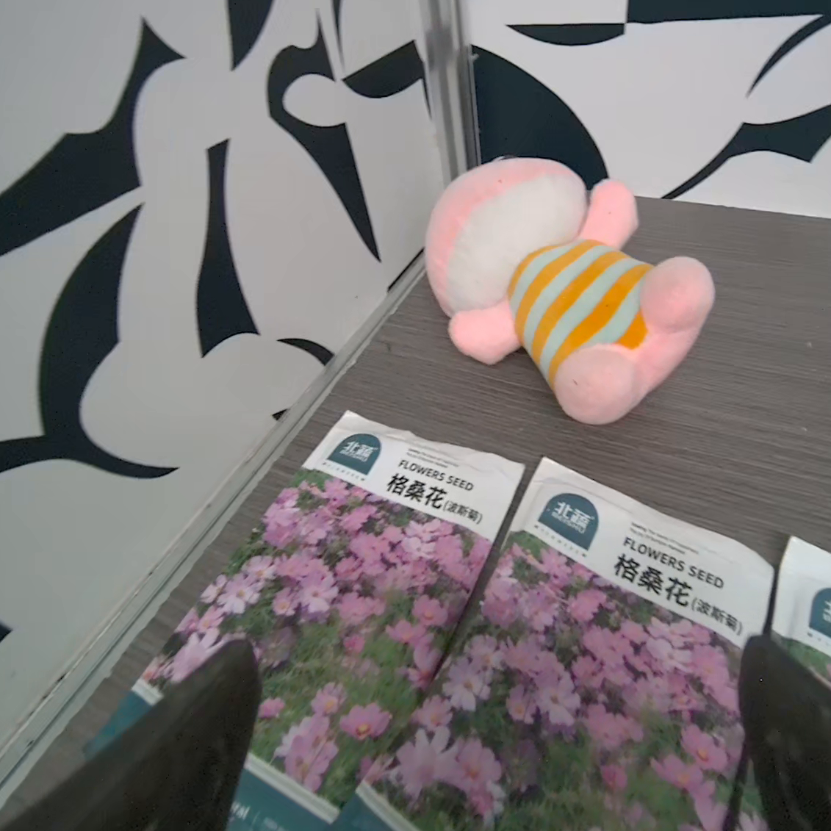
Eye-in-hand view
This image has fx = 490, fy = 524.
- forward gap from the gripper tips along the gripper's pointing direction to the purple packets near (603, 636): 0.071 m.
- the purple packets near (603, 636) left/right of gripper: Right.
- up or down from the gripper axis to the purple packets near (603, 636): Down.
